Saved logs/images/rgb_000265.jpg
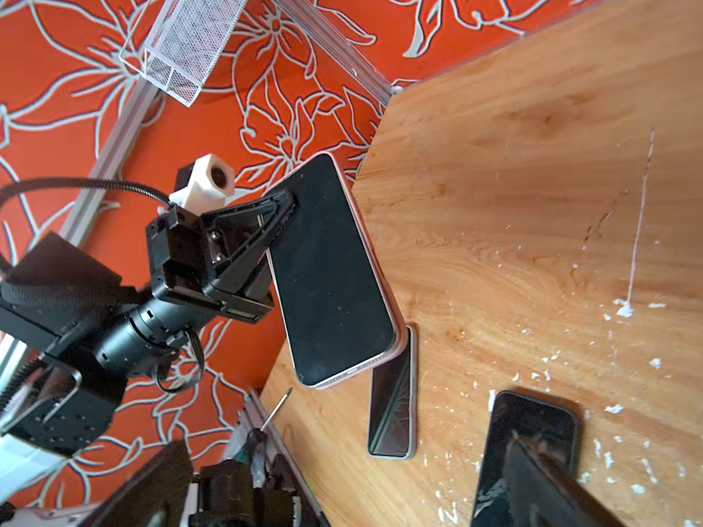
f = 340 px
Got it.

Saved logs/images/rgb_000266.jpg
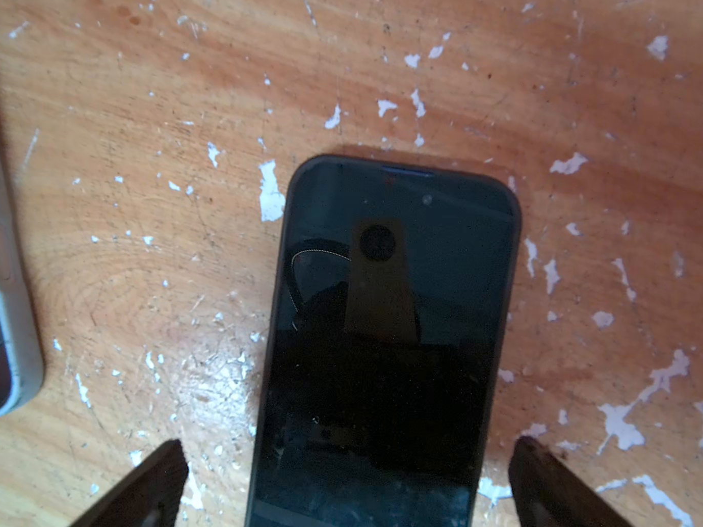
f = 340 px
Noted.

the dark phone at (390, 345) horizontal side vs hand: right
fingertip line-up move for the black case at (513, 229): right 0.052 metres and up 0.048 metres
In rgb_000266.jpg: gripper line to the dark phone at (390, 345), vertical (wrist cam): up 0.015 metres
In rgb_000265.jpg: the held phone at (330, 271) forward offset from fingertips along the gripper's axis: 0.137 metres
